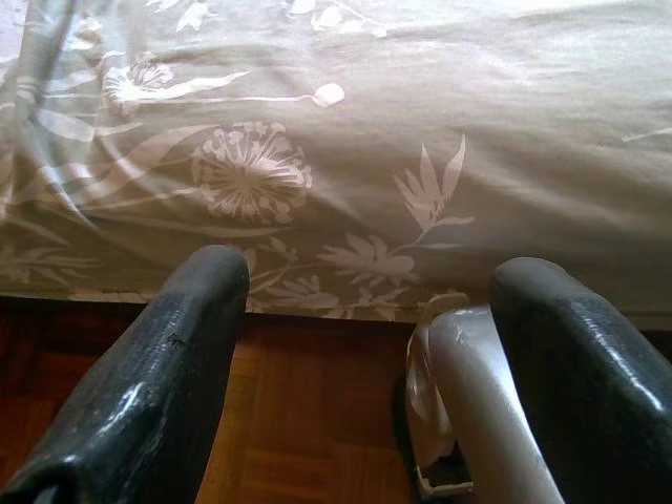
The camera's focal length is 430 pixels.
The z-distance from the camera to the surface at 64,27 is 34.1cm.
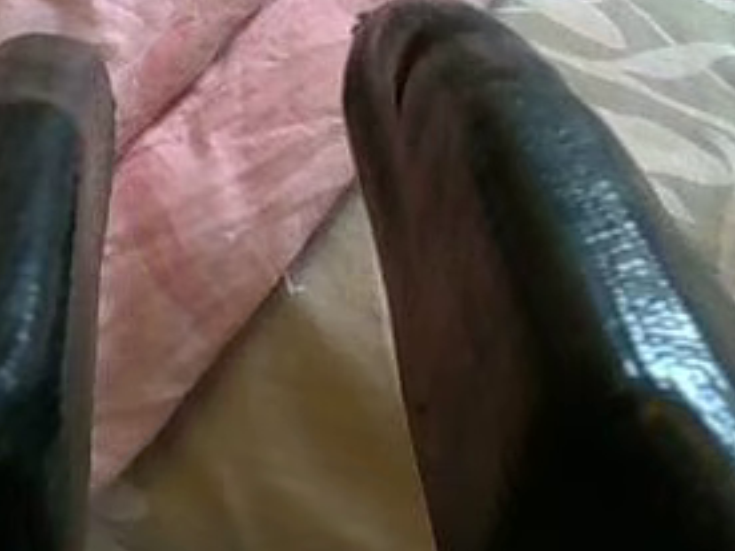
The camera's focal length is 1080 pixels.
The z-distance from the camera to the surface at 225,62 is 25.1cm.
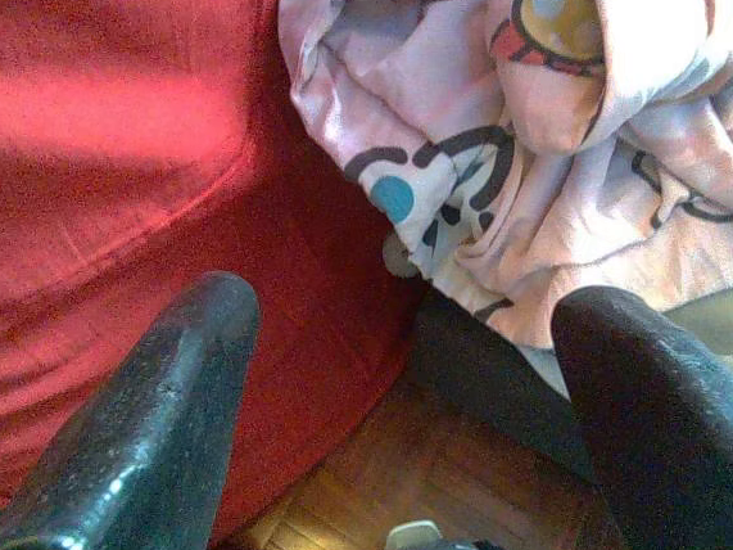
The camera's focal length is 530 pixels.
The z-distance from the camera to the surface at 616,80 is 19.9cm.
